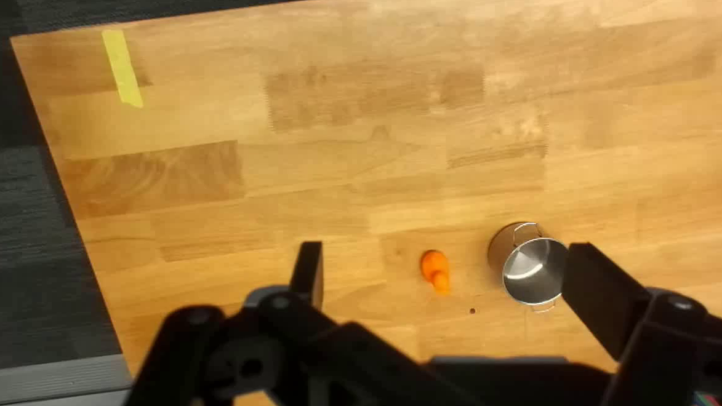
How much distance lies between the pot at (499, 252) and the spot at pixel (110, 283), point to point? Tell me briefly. Looks like 54 cm.
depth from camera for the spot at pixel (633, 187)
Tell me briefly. The depth is 61 cm.
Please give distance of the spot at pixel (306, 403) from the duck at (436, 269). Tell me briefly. Estimated: 52 cm.
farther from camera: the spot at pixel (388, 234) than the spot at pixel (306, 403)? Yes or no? yes
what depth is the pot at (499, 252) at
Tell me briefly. It's 62 cm away.
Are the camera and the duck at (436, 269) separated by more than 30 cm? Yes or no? yes
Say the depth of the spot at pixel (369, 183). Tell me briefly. About 59 cm from the camera.
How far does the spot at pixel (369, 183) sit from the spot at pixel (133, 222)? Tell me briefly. The distance is about 32 cm.
